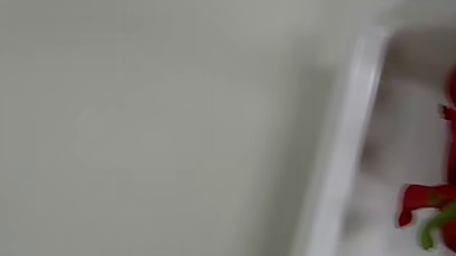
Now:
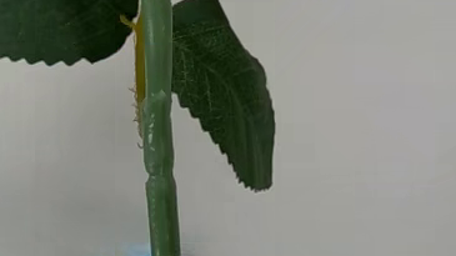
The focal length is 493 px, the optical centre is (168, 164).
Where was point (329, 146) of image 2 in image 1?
[45, 156]
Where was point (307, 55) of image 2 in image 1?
[40, 43]
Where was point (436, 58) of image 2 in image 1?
[173, 72]
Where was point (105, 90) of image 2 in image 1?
out of view
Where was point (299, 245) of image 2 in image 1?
out of view
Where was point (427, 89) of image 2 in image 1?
[159, 106]
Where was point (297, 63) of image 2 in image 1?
[27, 49]
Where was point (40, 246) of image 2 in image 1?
out of view
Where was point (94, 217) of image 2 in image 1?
out of view
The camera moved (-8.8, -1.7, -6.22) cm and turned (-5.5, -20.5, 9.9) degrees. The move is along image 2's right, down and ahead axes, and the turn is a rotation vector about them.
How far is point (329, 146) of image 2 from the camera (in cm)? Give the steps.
In image 1: (45, 156)
Lens distortion: small
With the camera's turn undone = (45, 156) rotated by (5.5, 20.5, -9.9) degrees = (220, 115)
Parallax in x = 220 - 329 = -109 px
Pixels from centre = 220 - 168 = 52 px
Depth = (focal length × move right - pixels from centre × move ahead) / parallax = (493 × (-8.8) - 52 × (-6.22)) / (-109) = (-4338.4 - (-323.44)) / (-109) = -4014.96 / (-109) = 36.8 cm
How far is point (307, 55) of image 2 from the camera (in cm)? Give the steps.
In image 1: (40, 43)
Lens distortion: small
With the camera's turn undone = (40, 43) rotated by (5.5, 20.5, -9.9) degrees = (195, 5)
Parallax in x = 195 - 307 = -112 px
Pixels from centre = 195 - 168 = 27 px
Depth = (focal length × move right - pixels from centre × move ahead) / parallax = (493 × (-8.8) - 27 × (-6.22)) / (-112) = (-4338.4 - (-167.94)) / (-112) = -4170.46 / (-112) = 37.2 cm
